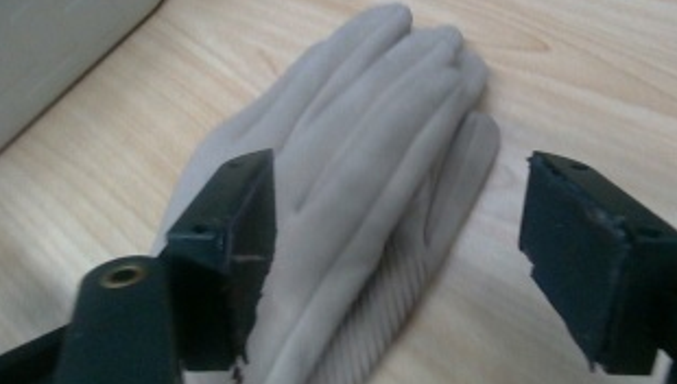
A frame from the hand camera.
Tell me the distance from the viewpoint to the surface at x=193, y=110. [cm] Estimated at 23.4 centimetres.
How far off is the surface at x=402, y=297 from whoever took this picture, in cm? It's about 17.1 centimetres away.
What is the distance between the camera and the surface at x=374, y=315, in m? 0.171 metres, roughly.
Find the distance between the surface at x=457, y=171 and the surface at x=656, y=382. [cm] I get 9.1 centimetres.
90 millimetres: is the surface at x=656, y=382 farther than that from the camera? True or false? True
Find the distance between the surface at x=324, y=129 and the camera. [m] That's 0.178 metres.
